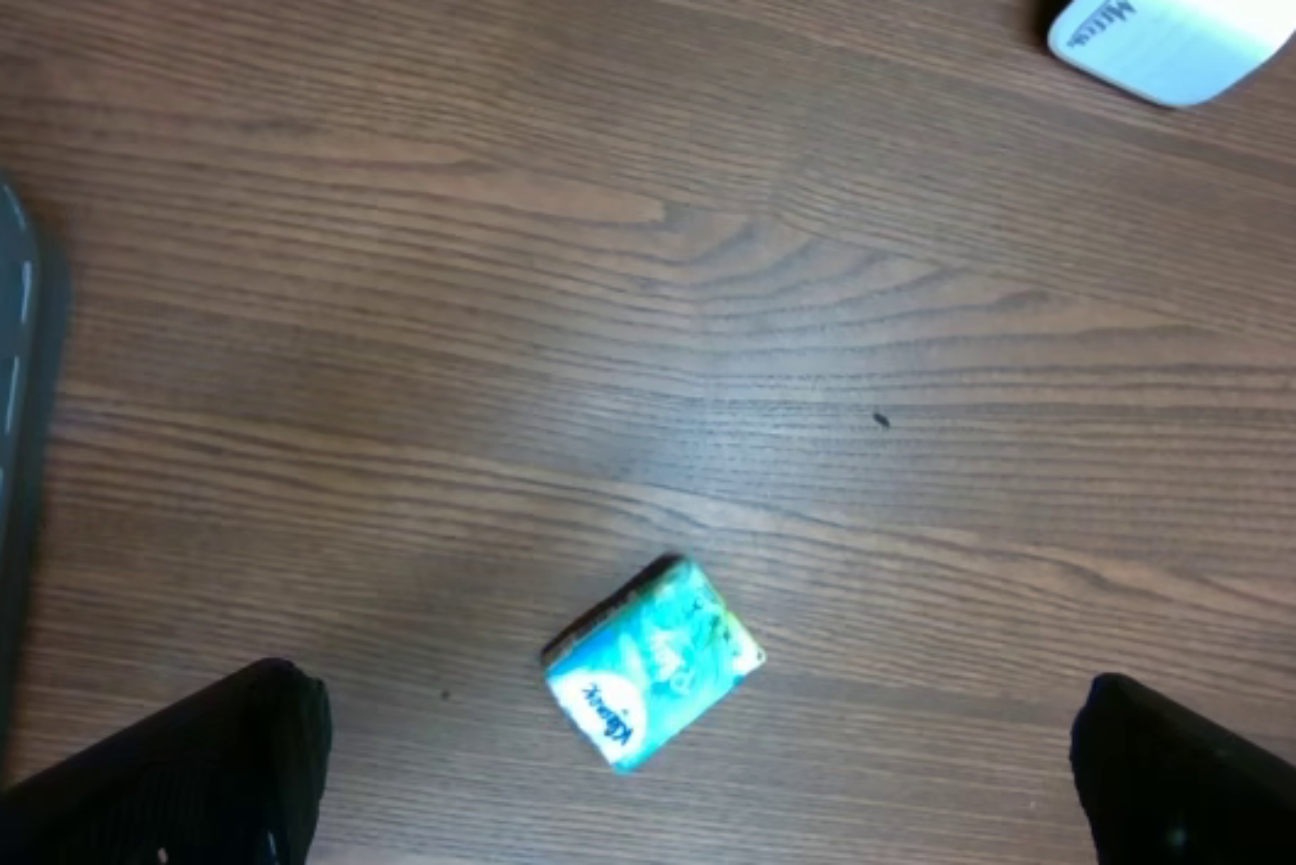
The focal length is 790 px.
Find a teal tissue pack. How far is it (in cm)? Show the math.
Position in the image: (658, 654)
Edges: (573, 723), (723, 601)
Size in pixels = sqrt((723 - 573)**2 + (723 - 601)**2) = 193 px
Physical size ~ 7.4 cm
Depth = focal length * physical size / size in pixels = 790 * 7.4 / 193 = 30.3 cm
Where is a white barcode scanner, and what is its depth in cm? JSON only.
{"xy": [1168, 40], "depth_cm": 34.3}
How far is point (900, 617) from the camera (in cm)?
35.6
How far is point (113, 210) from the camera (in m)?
0.306
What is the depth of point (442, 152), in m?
0.328
